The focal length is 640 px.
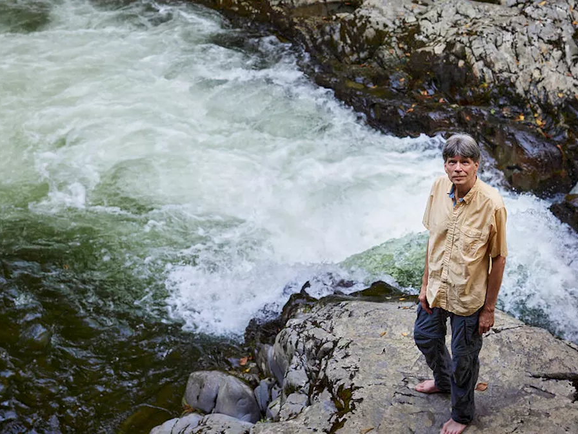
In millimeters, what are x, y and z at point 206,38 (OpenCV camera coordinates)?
(-1731, -3731, 13482)

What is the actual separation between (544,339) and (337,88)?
715 centimetres

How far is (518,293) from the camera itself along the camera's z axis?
7472 millimetres

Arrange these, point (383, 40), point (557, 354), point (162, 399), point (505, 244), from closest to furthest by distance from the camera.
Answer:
point (505, 244) < point (557, 354) < point (162, 399) < point (383, 40)

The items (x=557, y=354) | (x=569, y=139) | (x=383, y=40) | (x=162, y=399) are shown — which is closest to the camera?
(x=557, y=354)

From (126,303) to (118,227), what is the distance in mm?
1426

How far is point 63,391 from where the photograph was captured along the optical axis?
6.64 m

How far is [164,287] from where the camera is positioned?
25.8 feet

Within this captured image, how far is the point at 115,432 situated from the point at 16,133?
6.15 m

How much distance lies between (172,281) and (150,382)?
149cm

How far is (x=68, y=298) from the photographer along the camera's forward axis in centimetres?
774

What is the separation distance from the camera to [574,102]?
973cm

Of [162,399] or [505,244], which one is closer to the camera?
[505,244]

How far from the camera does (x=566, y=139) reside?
9.58m

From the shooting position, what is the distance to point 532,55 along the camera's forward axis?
33.2 ft

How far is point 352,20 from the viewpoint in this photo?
11894 millimetres

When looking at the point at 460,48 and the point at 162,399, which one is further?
the point at 460,48

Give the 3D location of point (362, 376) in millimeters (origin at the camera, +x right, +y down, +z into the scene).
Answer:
(562, 1225, 4912)

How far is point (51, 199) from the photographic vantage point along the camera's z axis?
924 cm

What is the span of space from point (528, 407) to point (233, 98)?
838 cm

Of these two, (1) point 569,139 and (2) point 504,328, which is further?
(1) point 569,139

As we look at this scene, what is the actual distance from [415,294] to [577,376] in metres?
2.32

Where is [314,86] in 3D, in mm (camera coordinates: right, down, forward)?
(467, -2383, 11703)
